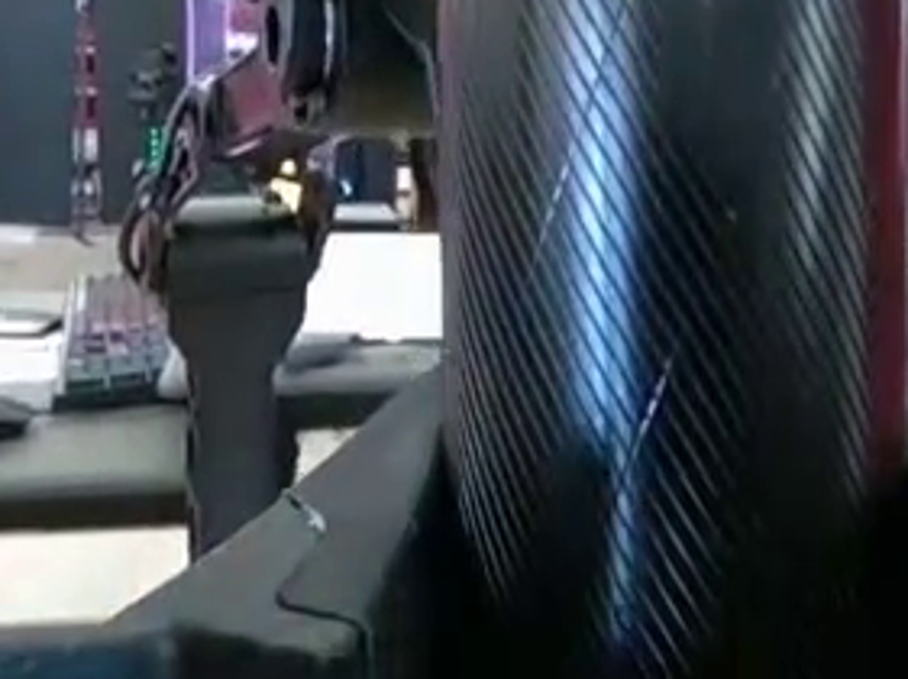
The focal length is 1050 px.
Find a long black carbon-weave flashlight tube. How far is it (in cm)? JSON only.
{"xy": [673, 72], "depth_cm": 7.1}
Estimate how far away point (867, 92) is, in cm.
7.5
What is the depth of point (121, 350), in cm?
106.5
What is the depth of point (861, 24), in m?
0.075
